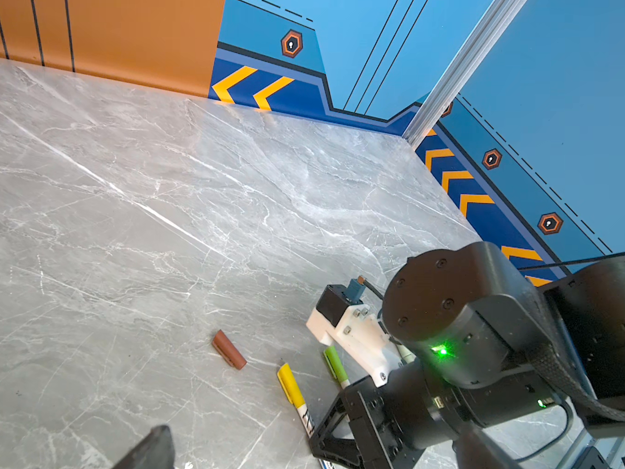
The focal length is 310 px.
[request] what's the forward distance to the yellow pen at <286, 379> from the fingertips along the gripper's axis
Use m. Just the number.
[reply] 0.177
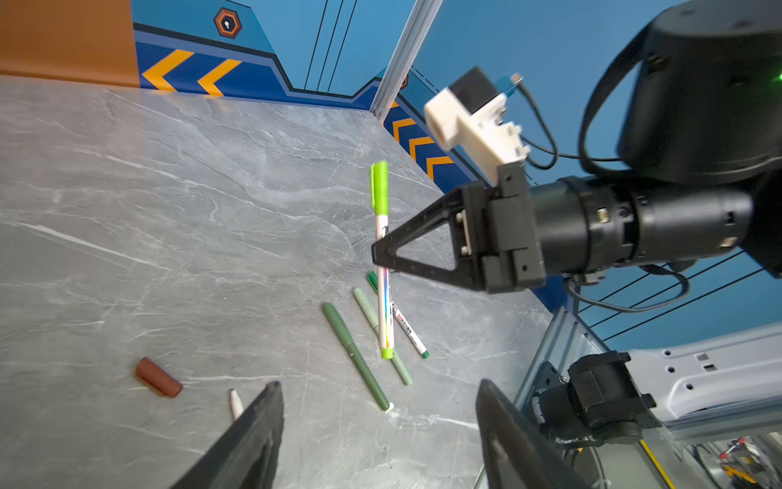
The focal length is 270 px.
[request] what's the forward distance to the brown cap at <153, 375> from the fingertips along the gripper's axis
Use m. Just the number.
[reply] 0.104
